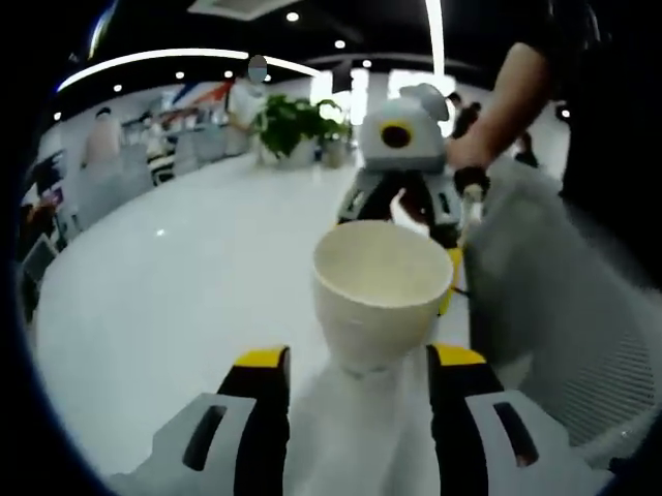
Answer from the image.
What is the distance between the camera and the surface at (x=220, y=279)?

24cm.

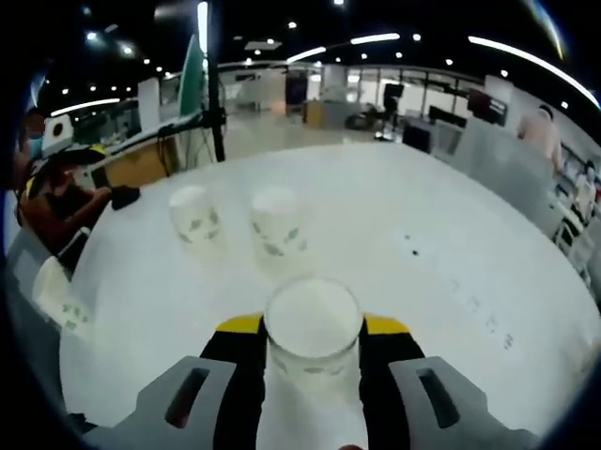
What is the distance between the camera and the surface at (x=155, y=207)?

33cm.

